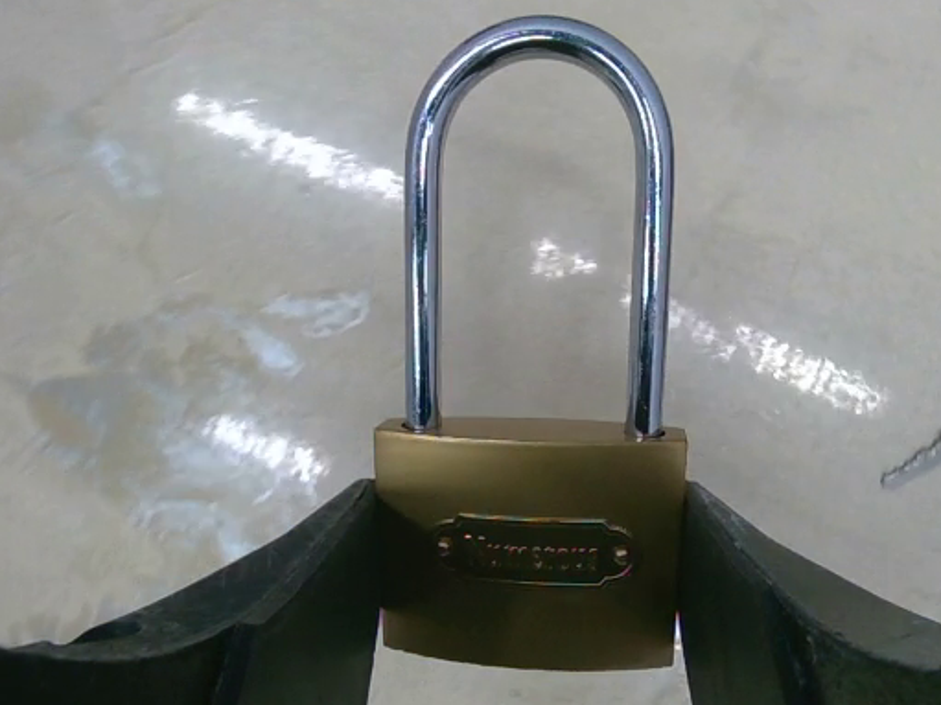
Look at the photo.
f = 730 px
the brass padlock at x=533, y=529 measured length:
0.110 m
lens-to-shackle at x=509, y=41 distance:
0.116 m
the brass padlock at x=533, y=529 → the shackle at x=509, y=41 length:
0.081 m
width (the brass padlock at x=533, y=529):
0.045 m
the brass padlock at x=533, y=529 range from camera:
0.127 m
